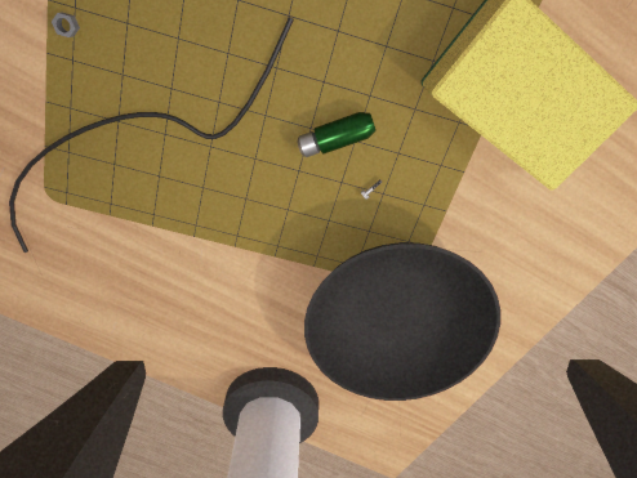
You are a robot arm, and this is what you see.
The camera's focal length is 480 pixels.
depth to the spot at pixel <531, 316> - 16.2 in
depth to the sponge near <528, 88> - 11.2 in
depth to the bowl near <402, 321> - 16.1 in
